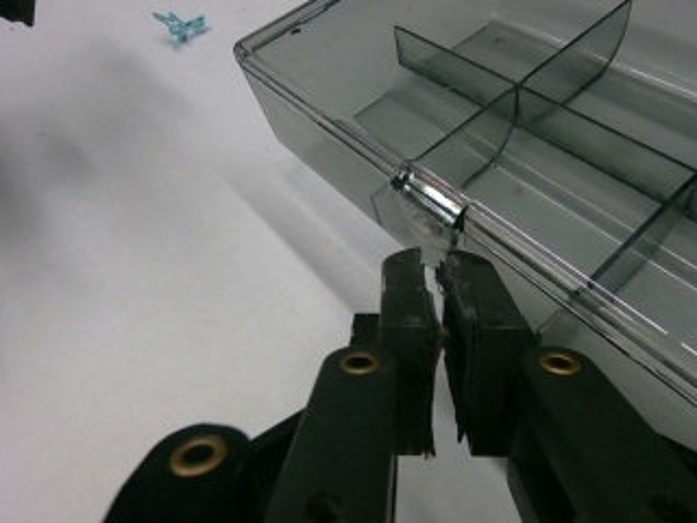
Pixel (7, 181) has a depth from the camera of 229 mm.
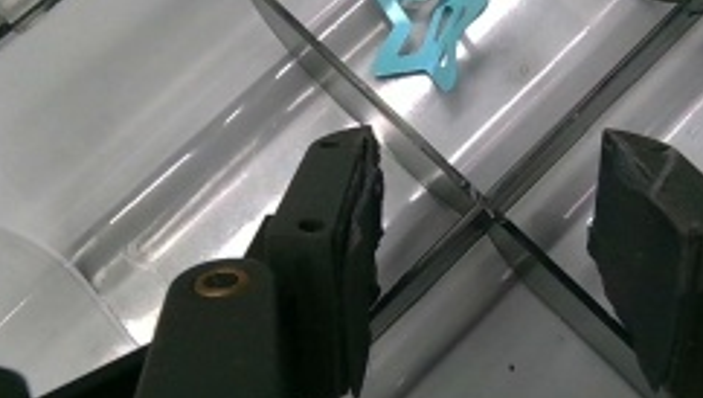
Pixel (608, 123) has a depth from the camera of 115 mm.
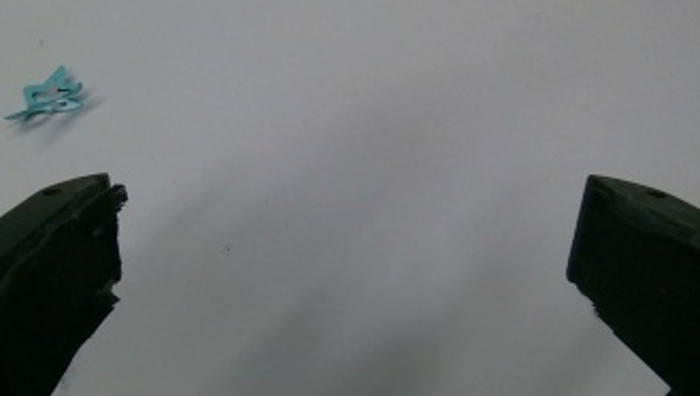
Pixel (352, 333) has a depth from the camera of 131 mm.
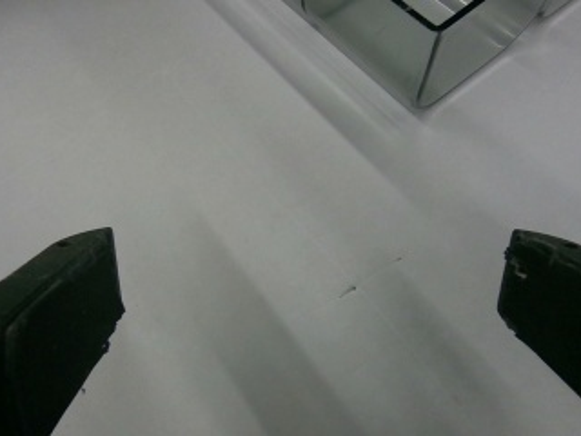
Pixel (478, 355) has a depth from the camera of 120 mm.
